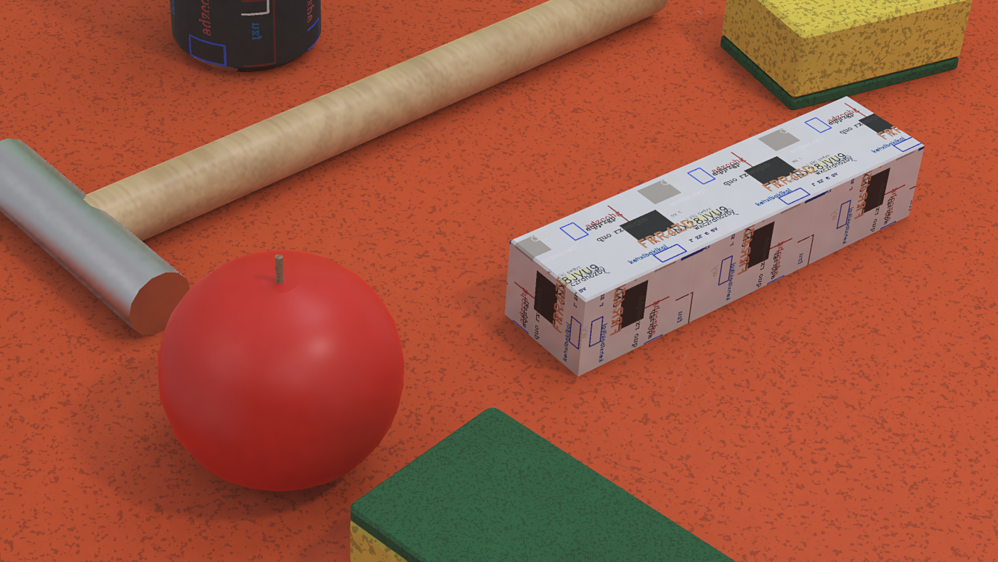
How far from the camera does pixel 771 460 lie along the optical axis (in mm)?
684

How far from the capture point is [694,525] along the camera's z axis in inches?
25.86

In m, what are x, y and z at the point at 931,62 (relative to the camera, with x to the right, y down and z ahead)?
(0.198, -0.100, 0.887)

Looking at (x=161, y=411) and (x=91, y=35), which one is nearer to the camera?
(x=161, y=411)

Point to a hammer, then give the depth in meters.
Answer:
(271, 154), 0.782 meters

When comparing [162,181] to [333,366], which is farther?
[162,181]

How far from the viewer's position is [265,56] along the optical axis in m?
0.856

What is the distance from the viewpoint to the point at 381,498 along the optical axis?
61.6 centimetres

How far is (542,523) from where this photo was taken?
0.611 meters

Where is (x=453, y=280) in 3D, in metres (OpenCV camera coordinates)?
(-0.018, 0.000, 0.755)

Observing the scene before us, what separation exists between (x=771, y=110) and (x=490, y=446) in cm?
28.9

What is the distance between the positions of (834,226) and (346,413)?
0.802ft

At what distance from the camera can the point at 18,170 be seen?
75.4cm

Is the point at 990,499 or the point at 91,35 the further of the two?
the point at 91,35

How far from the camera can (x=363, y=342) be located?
625 millimetres

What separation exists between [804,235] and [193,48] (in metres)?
0.287

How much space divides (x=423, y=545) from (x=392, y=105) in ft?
0.875

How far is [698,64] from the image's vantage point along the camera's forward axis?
0.890 metres
